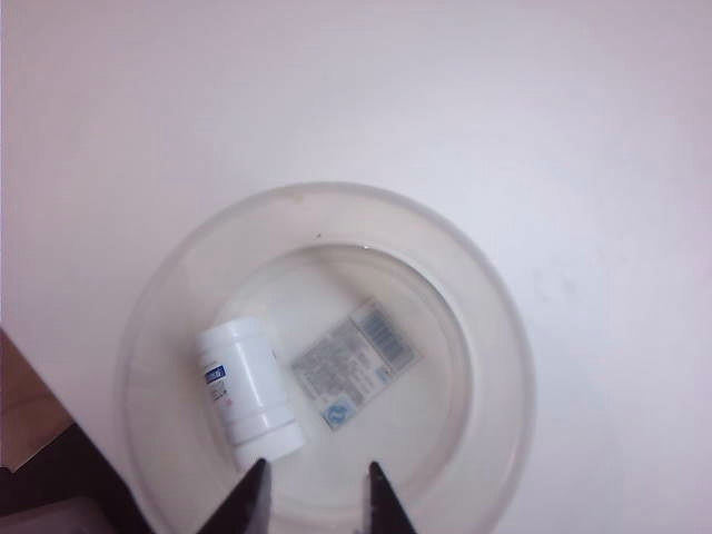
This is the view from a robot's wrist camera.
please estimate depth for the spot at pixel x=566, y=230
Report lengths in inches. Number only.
10.7
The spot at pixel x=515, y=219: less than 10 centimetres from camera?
no
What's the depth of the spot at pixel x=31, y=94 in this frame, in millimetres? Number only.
296
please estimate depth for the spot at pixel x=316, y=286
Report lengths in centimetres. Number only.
26.8
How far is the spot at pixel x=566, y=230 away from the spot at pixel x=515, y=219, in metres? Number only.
0.027
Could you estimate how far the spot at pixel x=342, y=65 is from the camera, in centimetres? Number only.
29.5
